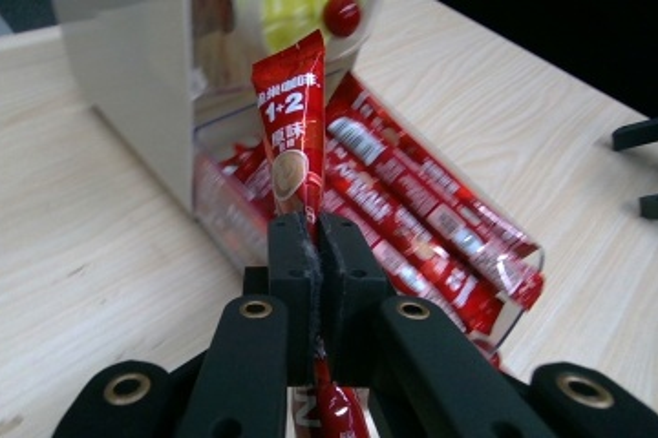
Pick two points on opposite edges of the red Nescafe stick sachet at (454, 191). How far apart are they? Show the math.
Actual size: about 14.6 cm
Opposite edges: (339, 86), (524, 256)
Apparent size = sqrt((524 - 339)^2 + (256 - 86)^2) = 251 px
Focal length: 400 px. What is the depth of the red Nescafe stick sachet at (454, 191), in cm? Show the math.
Distance = focal length * actual size / apparent size = 400 * 14.6 / 251 = 23.3 cm
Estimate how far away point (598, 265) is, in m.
0.299
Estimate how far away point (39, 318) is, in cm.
20.8
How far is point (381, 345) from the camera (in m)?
0.074
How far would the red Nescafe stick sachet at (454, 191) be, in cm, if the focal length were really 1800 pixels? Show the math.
Distance = focal length * actual size / apparent size = 1800 * 14.6 / 251 = 104.7 cm
